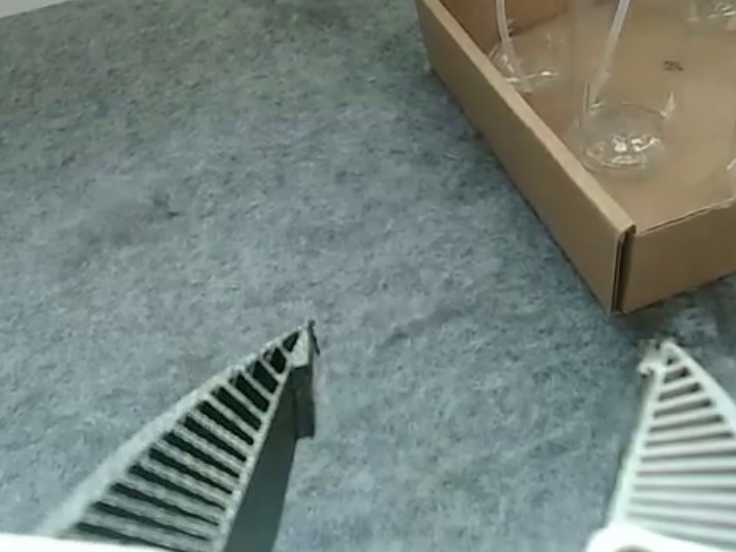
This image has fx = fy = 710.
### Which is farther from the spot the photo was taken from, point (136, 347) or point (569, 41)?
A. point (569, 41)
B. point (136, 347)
A

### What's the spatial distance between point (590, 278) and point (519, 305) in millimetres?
23 mm

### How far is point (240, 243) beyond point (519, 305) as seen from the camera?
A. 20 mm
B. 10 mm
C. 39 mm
C

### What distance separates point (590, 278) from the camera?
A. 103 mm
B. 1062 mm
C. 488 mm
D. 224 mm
D

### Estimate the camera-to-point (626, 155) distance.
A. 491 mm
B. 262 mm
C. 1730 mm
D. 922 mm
B

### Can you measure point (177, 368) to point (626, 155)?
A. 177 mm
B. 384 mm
A

